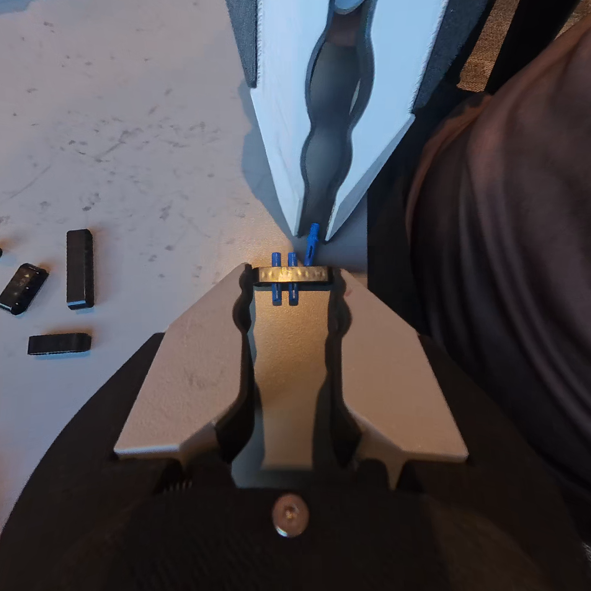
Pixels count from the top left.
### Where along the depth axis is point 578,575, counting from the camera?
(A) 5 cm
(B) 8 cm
(A) 5 cm

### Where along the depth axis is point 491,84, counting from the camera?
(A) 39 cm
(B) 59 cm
(A) 39 cm

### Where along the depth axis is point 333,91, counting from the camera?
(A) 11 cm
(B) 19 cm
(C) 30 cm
(B) 19 cm

